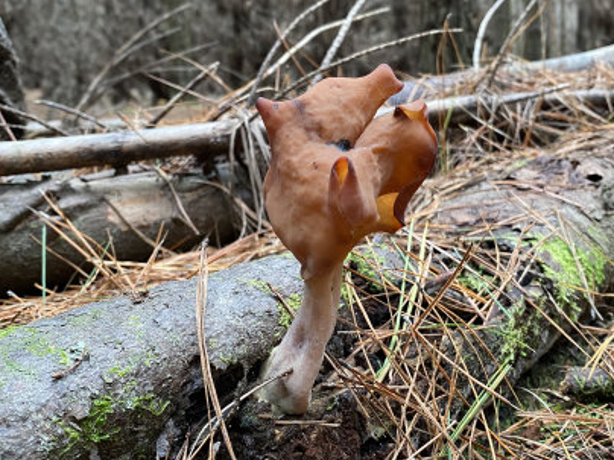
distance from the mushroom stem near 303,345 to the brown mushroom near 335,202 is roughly 0.058 m
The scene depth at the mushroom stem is 0.271 m.
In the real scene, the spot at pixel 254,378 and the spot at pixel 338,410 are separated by 0.029 m, point to point.
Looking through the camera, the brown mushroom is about 0.233 m away.
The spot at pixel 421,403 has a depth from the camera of 0.289 m.
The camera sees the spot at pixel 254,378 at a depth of 0.282 m.
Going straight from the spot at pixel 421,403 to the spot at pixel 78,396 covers 0.111 m.
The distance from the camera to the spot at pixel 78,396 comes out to 0.246 m.
